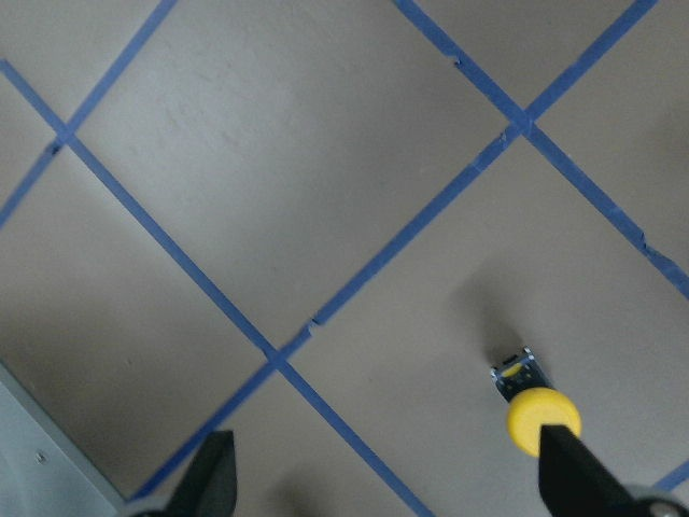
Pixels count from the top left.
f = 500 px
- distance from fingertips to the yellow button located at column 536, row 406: 15.7 centimetres
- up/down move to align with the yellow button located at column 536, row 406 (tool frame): 3.9 centimetres down
